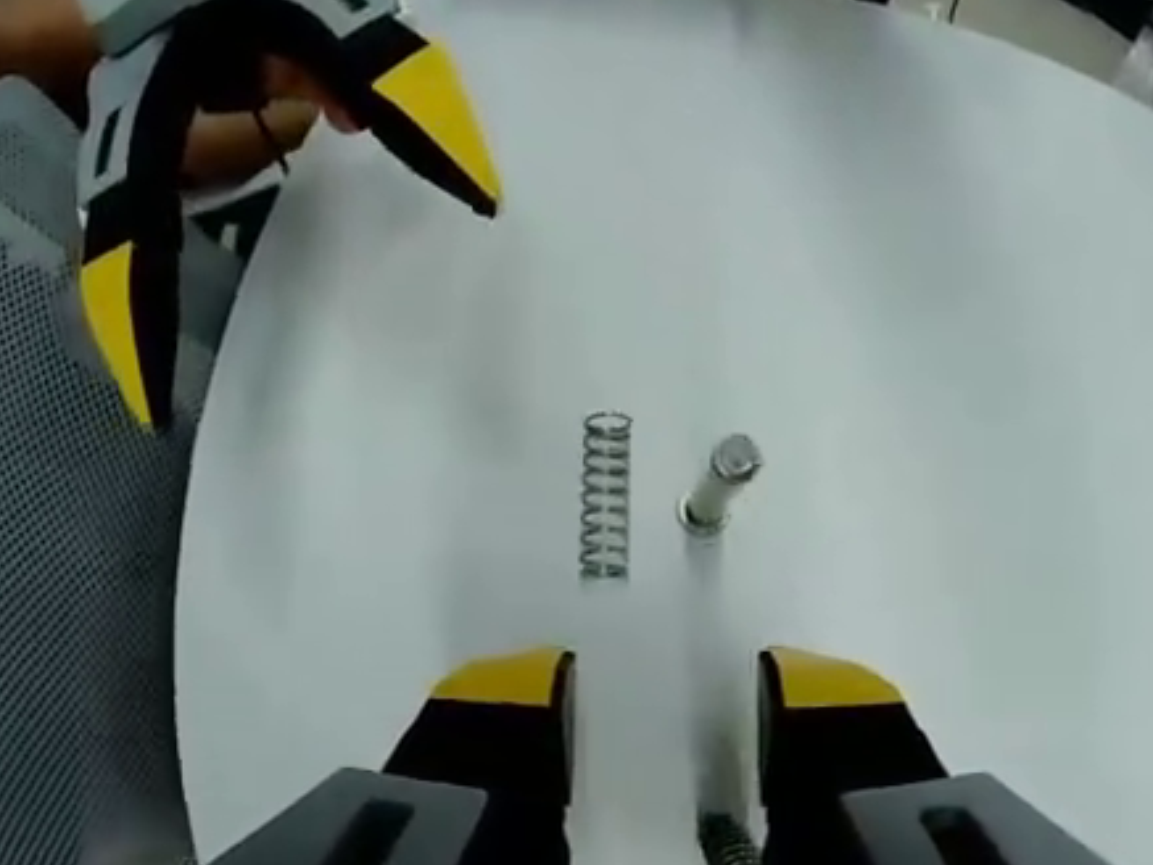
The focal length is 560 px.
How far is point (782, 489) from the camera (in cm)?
18.4
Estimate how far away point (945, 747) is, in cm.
14.9
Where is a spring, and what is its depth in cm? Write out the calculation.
Position in the image: (605, 499)
Endpoints: (604, 412), (604, 576)
Size in the image = 576 - 412 = 164 px
Real size: about 5.5 cm
Distance = focal length * real size / size in the image = 560 * 5.5 / 164 = 18.8 cm
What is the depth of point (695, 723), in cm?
15.2
